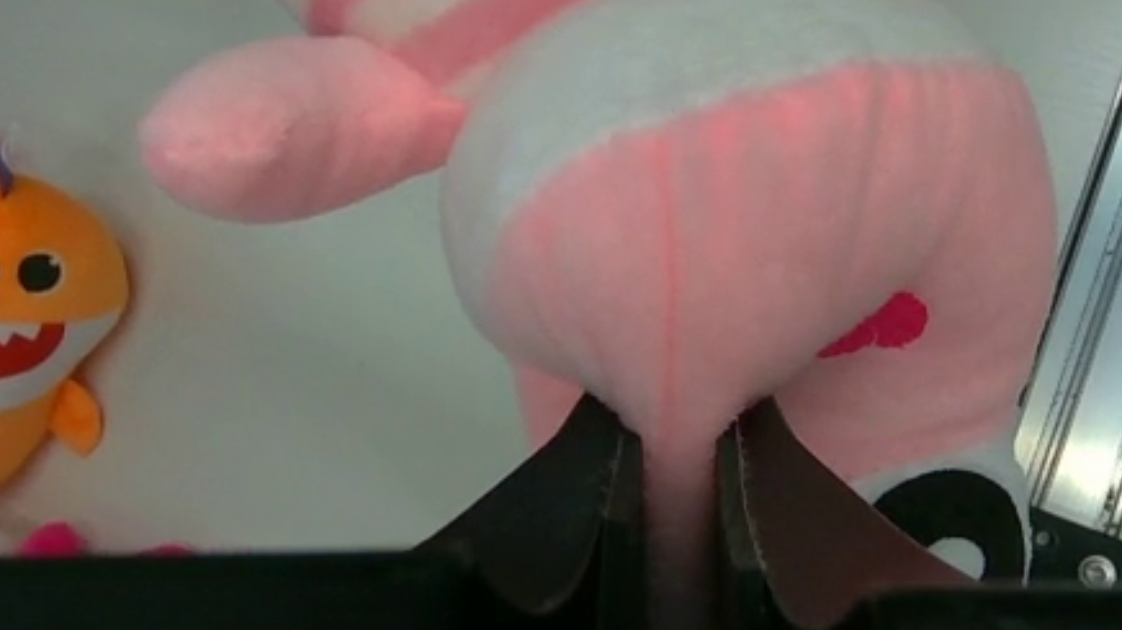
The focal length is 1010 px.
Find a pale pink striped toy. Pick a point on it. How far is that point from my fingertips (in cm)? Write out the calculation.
Where the fingertips would meet: at (681, 383), depth ≈ 14.9 cm
Pale pink striped toy: at (726, 147), depth ≈ 11.4 cm
Forward = object depth − fingertip depth = 11.4 − 14.9 = -3.5 cm
Right of the fingertips ≈ 0.5 cm
Down from the fingertips ≈ -3.1 cm
Total distance = √(forward² + right² + down²) = √((-3.5)² + 0.5² + (-3.1)²) = 4.7 cm
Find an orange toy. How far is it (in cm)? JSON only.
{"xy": [1, 279], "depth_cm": 50.4}
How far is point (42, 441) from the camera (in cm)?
57.7
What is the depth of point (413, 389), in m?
0.499
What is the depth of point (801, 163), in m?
0.116
